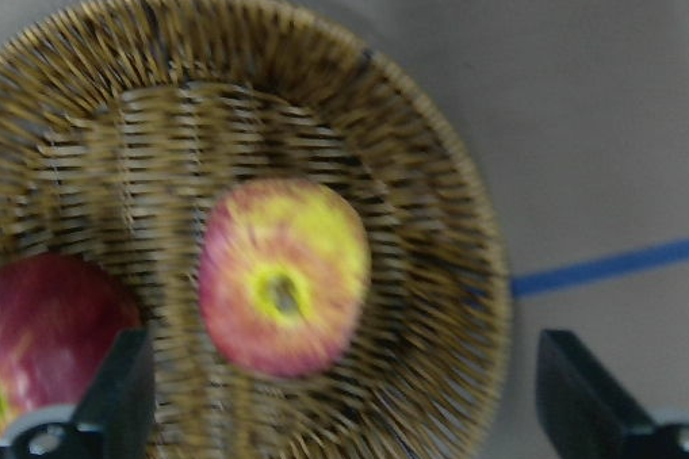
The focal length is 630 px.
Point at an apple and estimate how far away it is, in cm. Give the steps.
Location: (283, 270)
Edges: (284, 179), (284, 377)
Size in pixels = 377 - 179 = 198 px
True size: about 7.9 cm
Distance from the camera = focal length * true size / size in pixels = 630 * 7.9 / 198 = 25.1 cm
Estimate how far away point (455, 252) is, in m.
0.280
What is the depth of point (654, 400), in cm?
31.0
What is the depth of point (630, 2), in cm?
28.7
